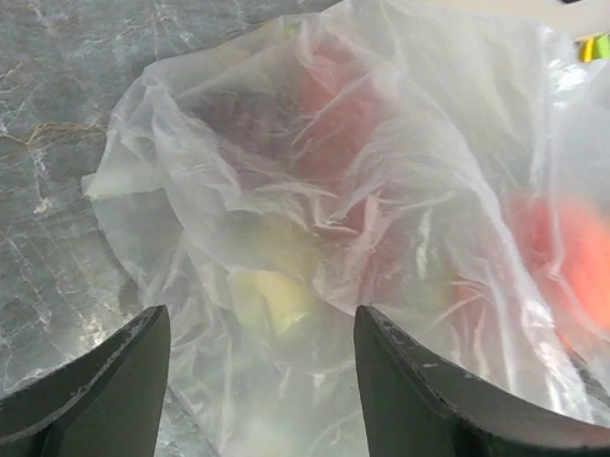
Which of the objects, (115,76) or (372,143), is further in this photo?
(115,76)

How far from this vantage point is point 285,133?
20.6 centimetres

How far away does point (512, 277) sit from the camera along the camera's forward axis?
154mm

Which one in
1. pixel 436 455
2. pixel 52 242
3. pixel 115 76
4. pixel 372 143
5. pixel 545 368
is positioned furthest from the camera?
pixel 115 76

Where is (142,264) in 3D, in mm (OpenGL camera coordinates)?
(-70, -15, -225)

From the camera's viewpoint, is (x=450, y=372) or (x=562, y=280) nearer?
(x=450, y=372)

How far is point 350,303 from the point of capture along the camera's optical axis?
0.595 ft

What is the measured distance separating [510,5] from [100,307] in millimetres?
270

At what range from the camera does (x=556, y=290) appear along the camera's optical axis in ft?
0.645

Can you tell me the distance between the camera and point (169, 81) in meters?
0.221

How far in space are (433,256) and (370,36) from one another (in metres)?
0.104

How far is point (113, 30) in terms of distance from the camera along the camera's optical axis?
9.00 inches

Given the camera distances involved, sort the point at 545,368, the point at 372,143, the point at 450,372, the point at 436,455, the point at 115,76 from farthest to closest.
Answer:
1. the point at 115,76
2. the point at 372,143
3. the point at 545,368
4. the point at 450,372
5. the point at 436,455

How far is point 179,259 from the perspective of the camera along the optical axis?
22.7 cm

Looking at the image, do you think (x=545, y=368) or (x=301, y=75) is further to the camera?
(x=301, y=75)

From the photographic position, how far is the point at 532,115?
200 millimetres

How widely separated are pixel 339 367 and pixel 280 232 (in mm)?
54

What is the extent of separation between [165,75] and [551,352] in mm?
178

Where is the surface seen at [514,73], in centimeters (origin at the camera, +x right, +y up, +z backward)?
(7.8, 5.8, -20.7)

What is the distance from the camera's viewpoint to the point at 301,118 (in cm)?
20.8

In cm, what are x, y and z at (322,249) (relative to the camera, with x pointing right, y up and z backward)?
(0.5, -0.7, -18.4)

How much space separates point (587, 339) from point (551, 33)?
120 millimetres

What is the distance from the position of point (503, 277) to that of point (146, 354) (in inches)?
3.94
